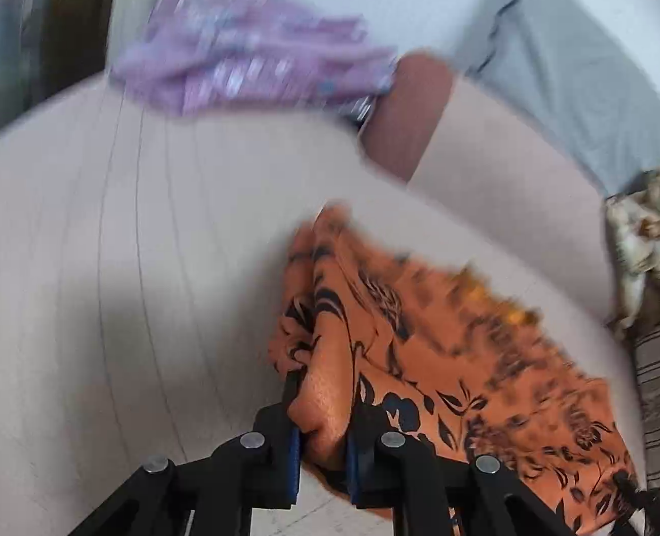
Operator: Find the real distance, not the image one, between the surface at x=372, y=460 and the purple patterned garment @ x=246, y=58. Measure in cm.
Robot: I get 48.7 cm.
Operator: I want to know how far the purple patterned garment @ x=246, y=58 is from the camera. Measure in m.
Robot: 0.368 m, roughly.
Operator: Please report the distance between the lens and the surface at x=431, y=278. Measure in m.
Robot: The depth is 0.280 m.
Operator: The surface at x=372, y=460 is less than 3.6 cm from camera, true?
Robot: No
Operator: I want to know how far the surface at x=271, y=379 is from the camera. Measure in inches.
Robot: That's 7.6 in.
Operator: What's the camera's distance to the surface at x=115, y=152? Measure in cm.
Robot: The surface at x=115, y=152 sits about 27.0 cm away.
